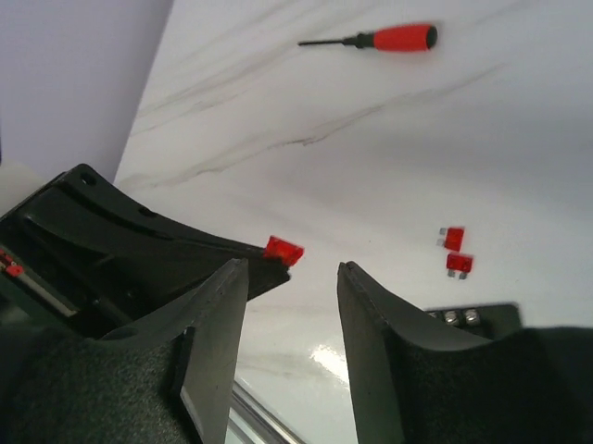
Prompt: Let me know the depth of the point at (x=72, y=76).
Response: 58.1 cm

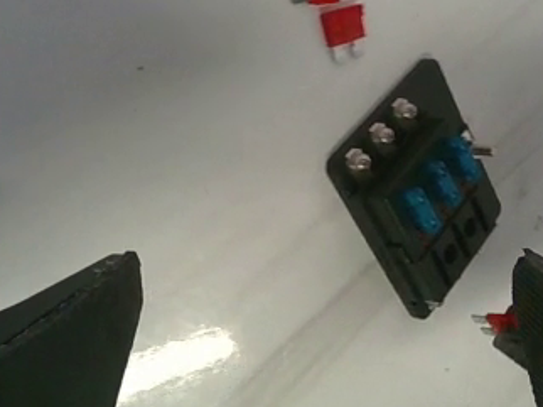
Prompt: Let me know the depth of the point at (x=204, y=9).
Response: 20.2 cm

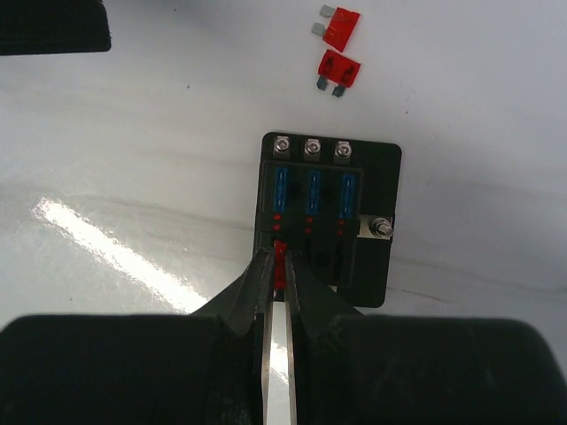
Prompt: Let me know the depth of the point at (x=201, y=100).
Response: 17.2 cm

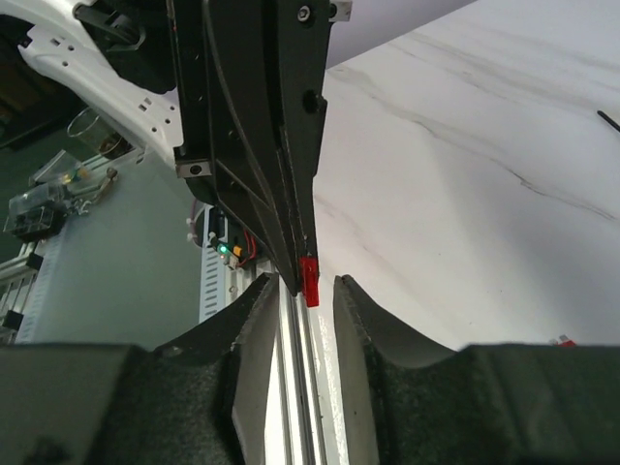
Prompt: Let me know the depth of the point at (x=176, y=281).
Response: 56.4 cm

